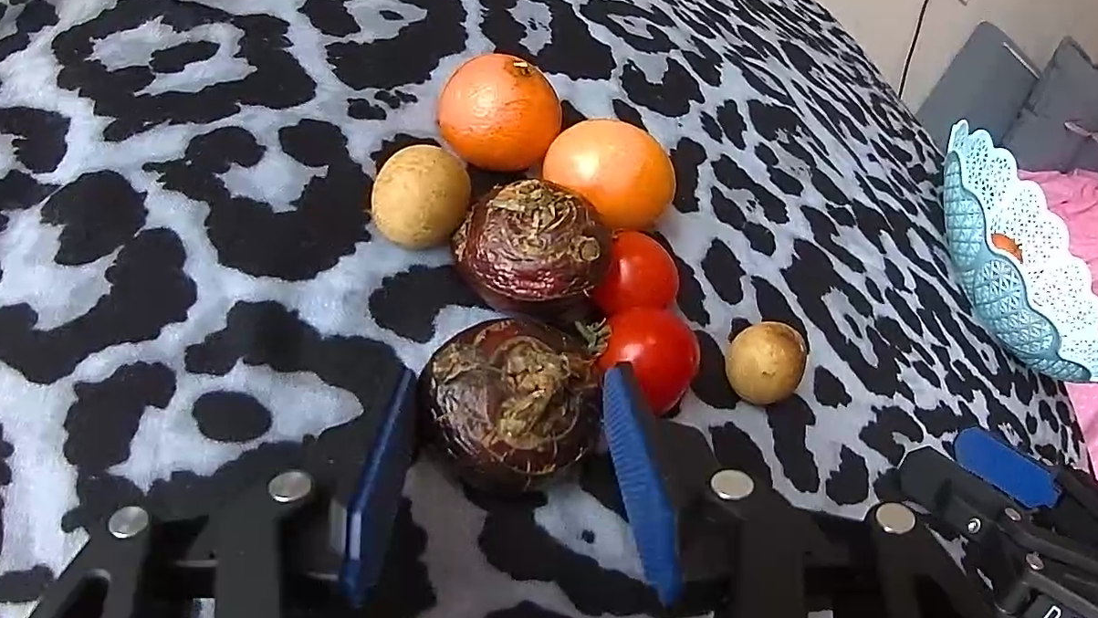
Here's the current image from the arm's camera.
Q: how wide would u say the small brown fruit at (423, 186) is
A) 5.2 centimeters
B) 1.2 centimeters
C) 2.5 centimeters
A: C)
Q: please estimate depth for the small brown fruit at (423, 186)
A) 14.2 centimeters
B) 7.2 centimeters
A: A)
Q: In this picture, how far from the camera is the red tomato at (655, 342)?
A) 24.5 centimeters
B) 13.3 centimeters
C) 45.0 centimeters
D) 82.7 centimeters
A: B)
